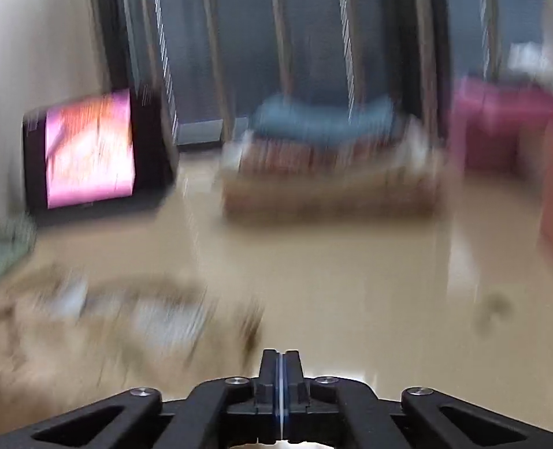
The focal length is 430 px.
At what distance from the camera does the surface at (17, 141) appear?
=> Approximately 29in.
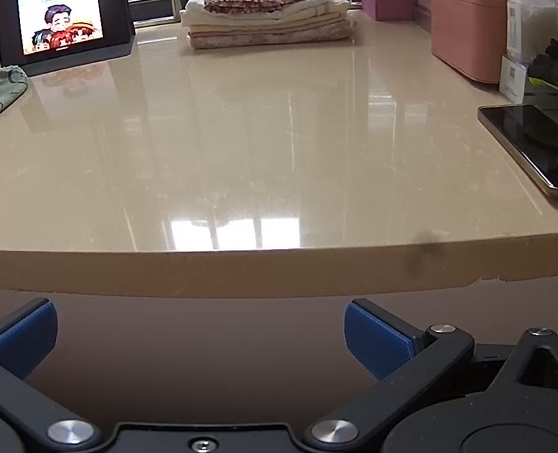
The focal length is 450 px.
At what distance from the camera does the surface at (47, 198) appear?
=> Approximately 13in.
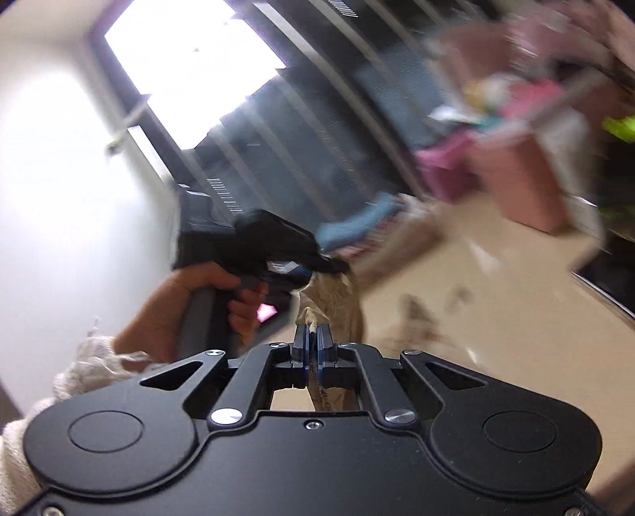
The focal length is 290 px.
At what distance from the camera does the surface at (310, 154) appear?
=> Approximately 34in.
